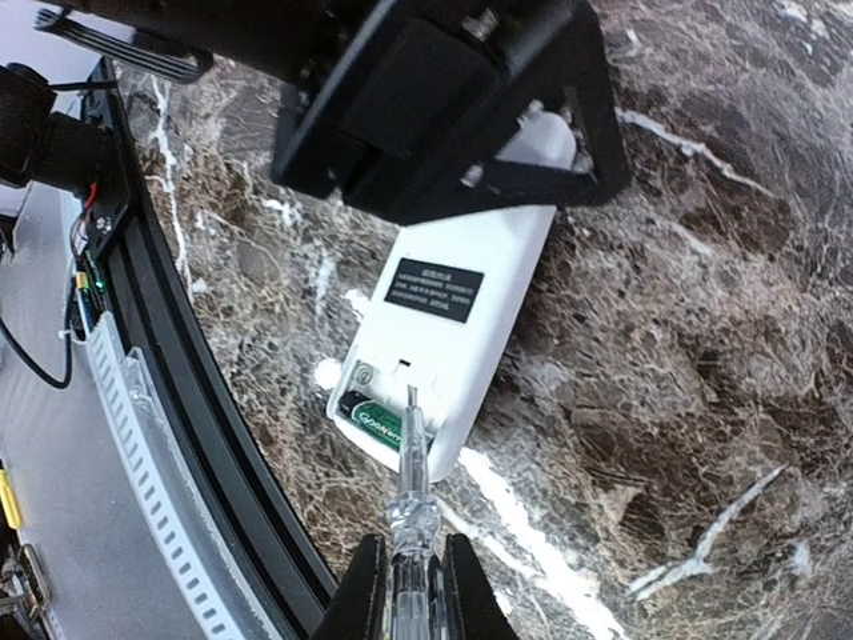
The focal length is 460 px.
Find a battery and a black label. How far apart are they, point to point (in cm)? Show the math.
Battery: pixel (360, 410), depth ≈ 14.1 cm
Black label: pixel (436, 290), depth ≈ 14.0 cm
Difference across the image ≈ 4.4 cm
Depth difference = 14.1 − 14.0 = 0.1 cm
Distance = √(difference across the image² + depth difference²) = √(4.4² + 0.1²) = 4.4 cm
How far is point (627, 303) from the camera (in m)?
0.149
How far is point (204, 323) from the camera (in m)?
0.240
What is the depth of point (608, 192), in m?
0.131
